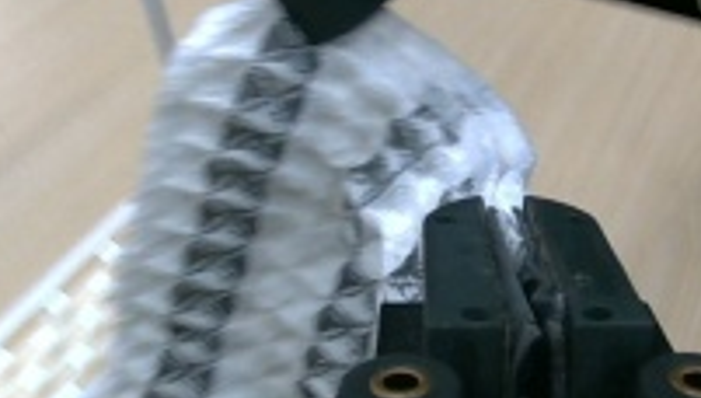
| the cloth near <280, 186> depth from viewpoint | 119 millimetres |
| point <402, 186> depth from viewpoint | 116 millimetres |
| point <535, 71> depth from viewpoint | 445 millimetres |
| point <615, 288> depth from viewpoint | 82 millimetres |
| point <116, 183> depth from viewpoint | 399 millimetres |
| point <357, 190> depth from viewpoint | 116 millimetres |
